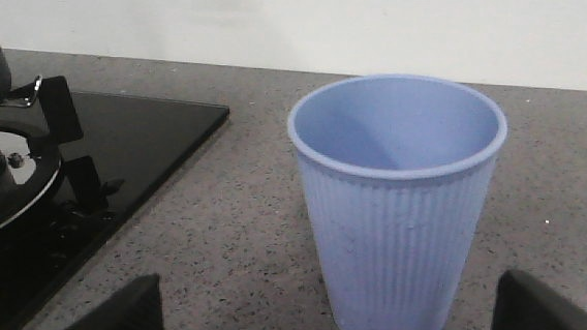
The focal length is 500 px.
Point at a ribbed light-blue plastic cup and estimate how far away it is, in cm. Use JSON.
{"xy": [396, 150], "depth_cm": 23.8}
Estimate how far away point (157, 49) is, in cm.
55.3
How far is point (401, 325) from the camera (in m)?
0.214
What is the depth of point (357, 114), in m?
0.231
